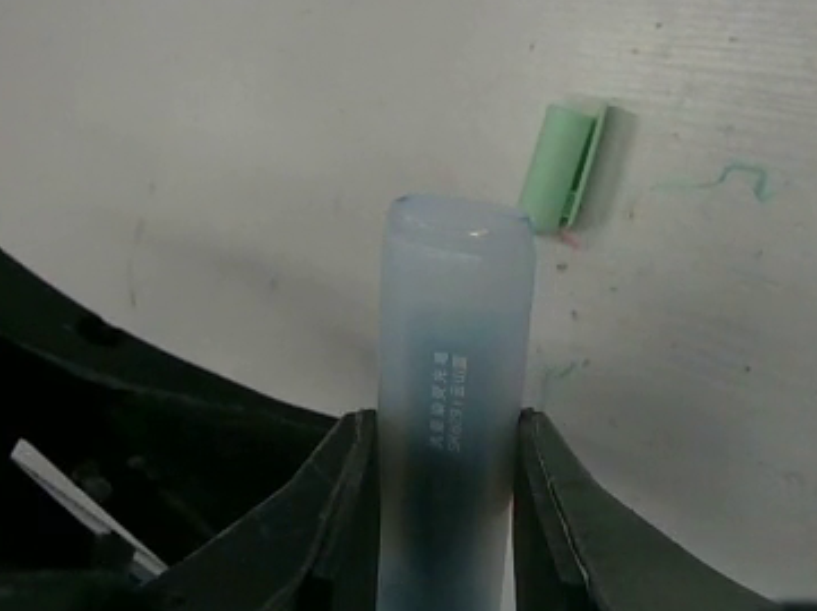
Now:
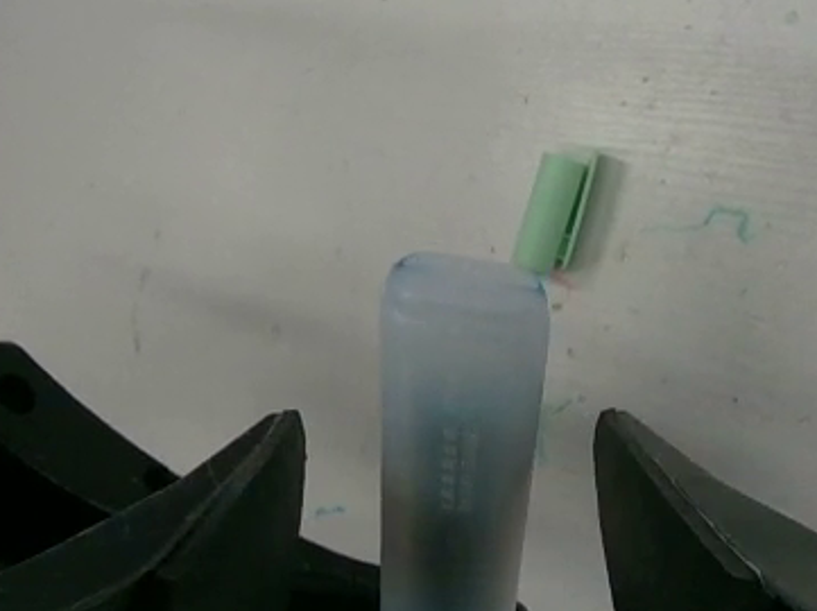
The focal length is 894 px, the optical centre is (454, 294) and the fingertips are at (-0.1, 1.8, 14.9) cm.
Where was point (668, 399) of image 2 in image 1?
[677, 365]
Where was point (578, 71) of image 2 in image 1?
[587, 15]
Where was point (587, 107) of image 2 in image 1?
[596, 55]
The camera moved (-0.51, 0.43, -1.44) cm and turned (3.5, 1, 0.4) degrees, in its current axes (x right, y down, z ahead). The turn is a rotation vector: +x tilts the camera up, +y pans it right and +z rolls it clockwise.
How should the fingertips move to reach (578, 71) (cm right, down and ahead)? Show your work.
Same point in image 1: (587, 15)
Lens distortion: small, but the parallax is too slight for a reliable depth
Depth by eye: about 30.2 cm
Right of the camera = (x - centre x) * depth / focal length = (578 - 454) * 30.2 / 894 = 4.2 cm
Down from the camera = (y - centre y) * depth / focal length = (71 - 294) * 30.2 / 894 = -7.5 cm
Offset = (right, down, depth) - fingertips = (4.2, -7.5, 30.2) - (-0.1, 1.8, 14.9) = (4.3, -9.3, 15.3) cm
Would closing now pinch that exact spot? no
